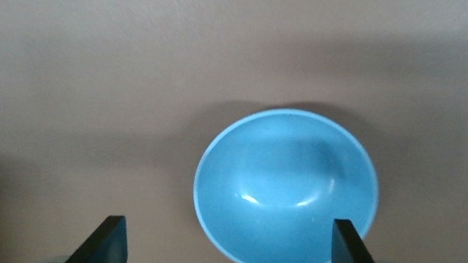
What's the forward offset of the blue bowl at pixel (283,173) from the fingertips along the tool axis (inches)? That'd be 5 inches.
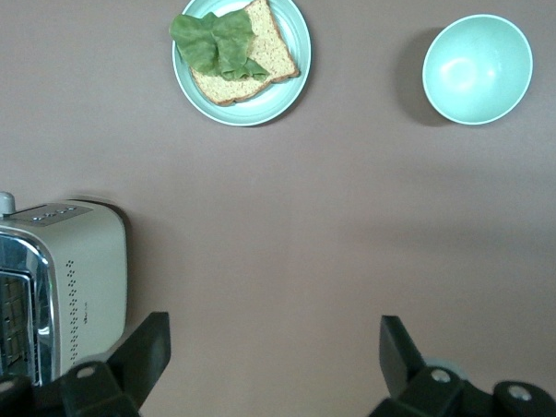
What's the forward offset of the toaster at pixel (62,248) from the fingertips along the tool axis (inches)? That'd be 11 inches.
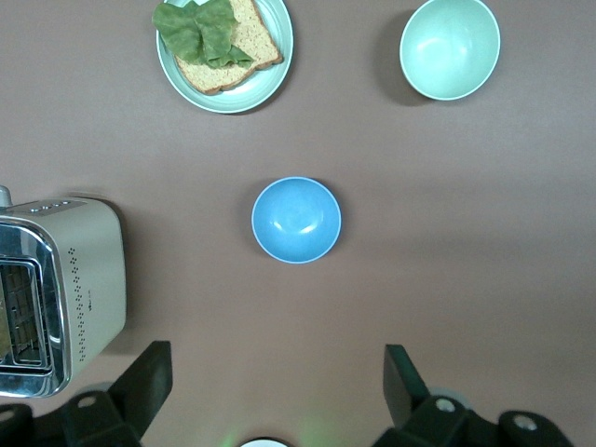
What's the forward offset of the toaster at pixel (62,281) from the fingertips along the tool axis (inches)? That'd be 11 inches.
